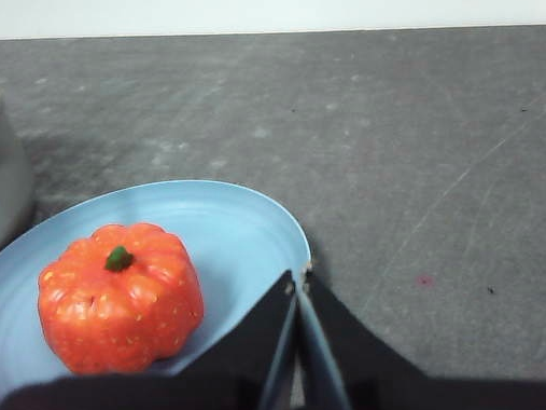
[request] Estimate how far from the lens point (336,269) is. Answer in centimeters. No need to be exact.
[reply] About 31 cm.
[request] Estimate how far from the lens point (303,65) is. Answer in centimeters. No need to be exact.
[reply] About 62 cm.
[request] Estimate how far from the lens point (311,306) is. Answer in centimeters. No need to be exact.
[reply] About 10 cm.
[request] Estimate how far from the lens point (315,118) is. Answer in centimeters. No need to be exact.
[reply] About 49 cm.
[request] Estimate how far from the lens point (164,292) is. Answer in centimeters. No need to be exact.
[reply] About 24 cm.
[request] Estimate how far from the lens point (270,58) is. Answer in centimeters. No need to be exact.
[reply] About 65 cm.
